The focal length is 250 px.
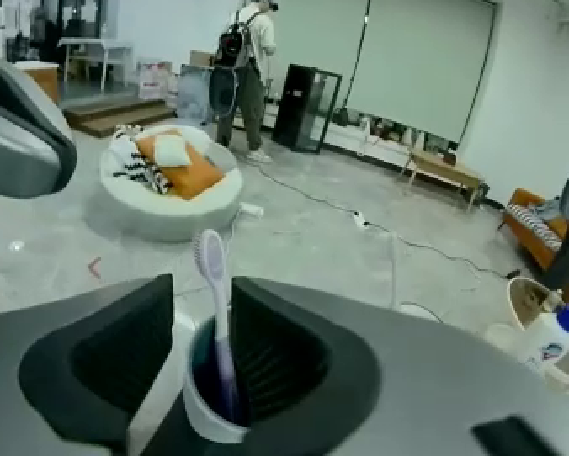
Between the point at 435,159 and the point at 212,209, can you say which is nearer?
the point at 212,209

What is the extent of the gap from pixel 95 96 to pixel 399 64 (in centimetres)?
438.5

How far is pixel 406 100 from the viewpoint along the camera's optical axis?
3415 millimetres

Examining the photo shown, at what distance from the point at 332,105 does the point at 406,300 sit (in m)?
2.50

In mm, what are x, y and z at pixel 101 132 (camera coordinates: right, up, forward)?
(-1901, 945, 2067)

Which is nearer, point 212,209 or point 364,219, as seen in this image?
point 212,209

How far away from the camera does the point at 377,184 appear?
3.15 meters

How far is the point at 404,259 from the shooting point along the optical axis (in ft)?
6.66

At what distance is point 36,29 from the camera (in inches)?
106.40

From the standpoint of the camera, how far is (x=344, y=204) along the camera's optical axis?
97.98 inches

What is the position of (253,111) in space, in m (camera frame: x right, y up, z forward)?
(-0.282, 1.202, 2.476)

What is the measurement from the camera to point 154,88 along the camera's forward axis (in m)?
3.09

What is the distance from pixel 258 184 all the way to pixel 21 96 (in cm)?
230.4

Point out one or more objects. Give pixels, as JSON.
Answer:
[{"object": "toothbrush", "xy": [209, 266]}, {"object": "cup", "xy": [212, 414]}]

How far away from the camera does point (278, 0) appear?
110.89 inches

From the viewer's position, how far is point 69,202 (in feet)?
4.35

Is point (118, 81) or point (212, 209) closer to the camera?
point (212, 209)

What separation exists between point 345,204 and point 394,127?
79.03 inches
